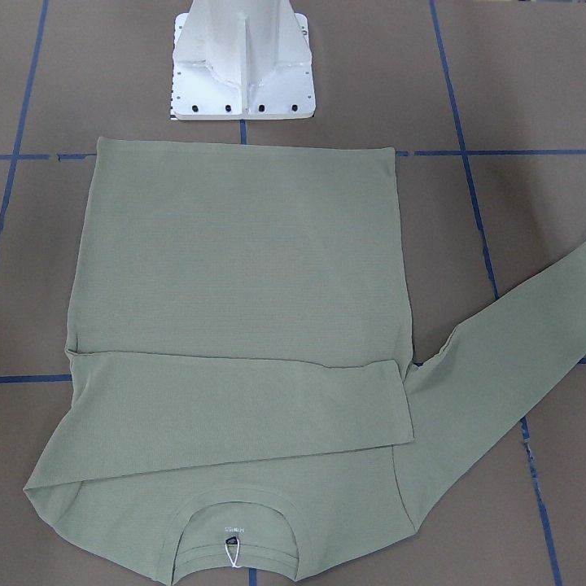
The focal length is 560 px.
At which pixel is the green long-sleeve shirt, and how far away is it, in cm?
(251, 404), 80.8 cm
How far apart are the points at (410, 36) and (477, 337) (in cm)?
64.7
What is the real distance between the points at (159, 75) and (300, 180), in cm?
35.7
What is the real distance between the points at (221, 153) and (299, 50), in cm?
26.1
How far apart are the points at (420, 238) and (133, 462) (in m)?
0.571
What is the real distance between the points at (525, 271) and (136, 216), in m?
0.649
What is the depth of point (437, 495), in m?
0.767
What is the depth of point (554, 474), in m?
0.789
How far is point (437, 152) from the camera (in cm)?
102.0
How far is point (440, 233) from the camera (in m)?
0.955
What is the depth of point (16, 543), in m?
0.725
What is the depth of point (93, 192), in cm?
94.4
